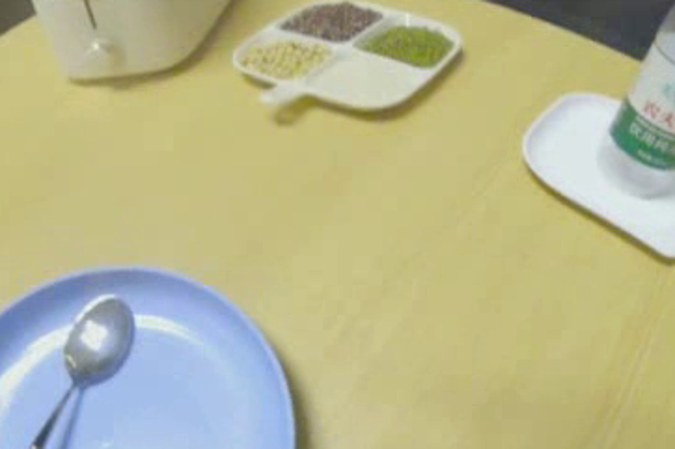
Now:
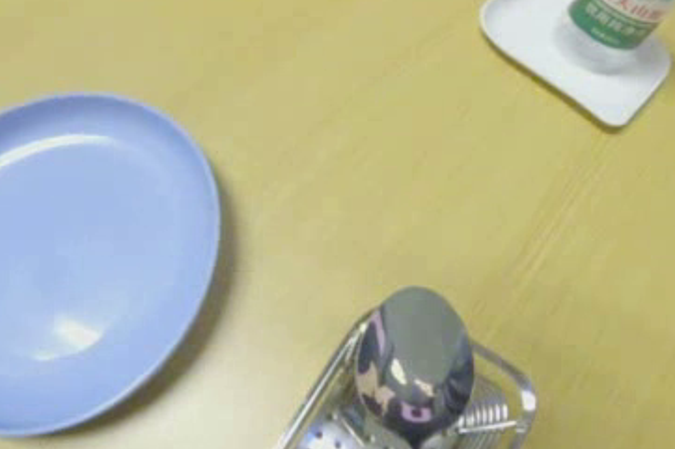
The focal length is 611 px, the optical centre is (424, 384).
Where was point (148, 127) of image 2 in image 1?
[200, 306]
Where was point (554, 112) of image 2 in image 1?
[611, 249]
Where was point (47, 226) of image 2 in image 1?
[106, 413]
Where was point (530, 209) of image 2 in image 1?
[605, 360]
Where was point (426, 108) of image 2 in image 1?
[484, 262]
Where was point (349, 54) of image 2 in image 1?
[395, 207]
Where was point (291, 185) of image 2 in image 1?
[359, 360]
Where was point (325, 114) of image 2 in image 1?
[382, 278]
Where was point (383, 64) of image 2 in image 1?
[431, 215]
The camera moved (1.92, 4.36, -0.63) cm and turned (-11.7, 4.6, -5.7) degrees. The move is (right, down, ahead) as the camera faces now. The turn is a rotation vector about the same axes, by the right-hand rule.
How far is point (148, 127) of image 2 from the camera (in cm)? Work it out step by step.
Same point in image 1: (200, 306)
Lens distortion: too large to triangulate
Depth by eye ≈ 29.2 cm
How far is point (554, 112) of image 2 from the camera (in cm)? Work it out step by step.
Same point in image 1: (611, 249)
Lens distortion: too large to triangulate
Depth by eye ≈ 36.8 cm
